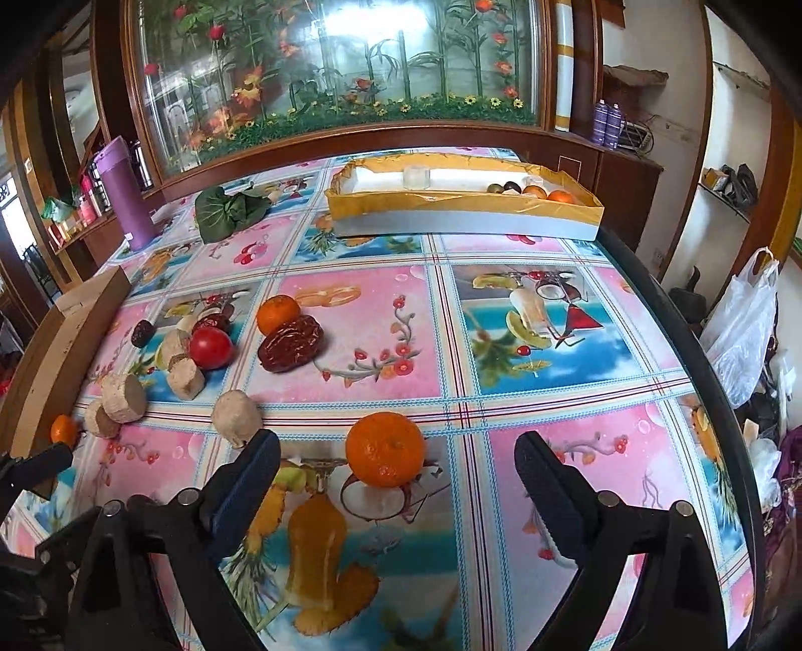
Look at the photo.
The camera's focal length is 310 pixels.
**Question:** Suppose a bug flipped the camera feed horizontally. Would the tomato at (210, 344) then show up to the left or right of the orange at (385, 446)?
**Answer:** Right.

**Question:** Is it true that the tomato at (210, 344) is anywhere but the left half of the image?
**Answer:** No.

